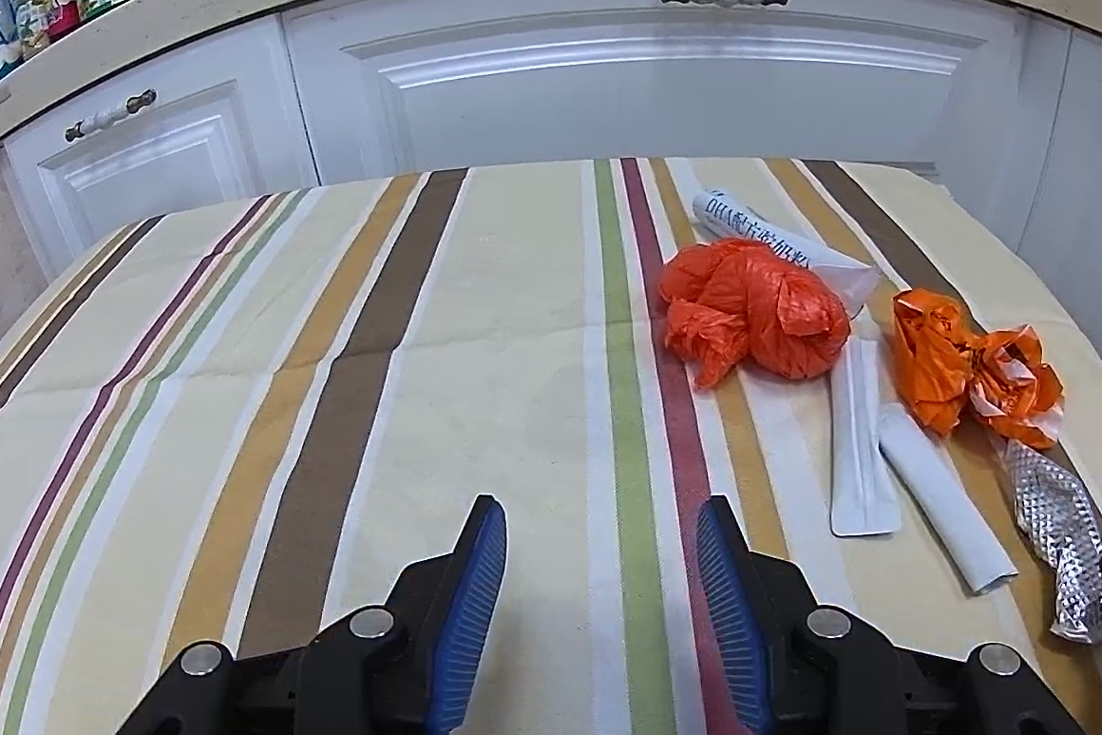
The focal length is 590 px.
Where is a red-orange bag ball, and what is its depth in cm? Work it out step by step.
Position in the image: (754, 316)
Edges: (667, 319), (841, 301)
Size in the image = sqrt((841 - 667)^2 + (319 - 301)^2) = 175 px
Real size ≈ 6.9 cm
Depth = focal length * real size / size in the image = 590 * 6.9 / 175 = 23.3 cm
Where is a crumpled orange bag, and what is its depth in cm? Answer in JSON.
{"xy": [962, 362], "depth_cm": 19.2}
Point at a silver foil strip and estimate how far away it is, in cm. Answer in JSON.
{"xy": [1063, 524], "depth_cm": 14.8}
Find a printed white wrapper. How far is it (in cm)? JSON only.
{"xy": [744, 220], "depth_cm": 27.9}
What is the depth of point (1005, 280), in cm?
28.5
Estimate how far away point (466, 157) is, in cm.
51.4
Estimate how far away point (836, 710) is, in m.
0.061
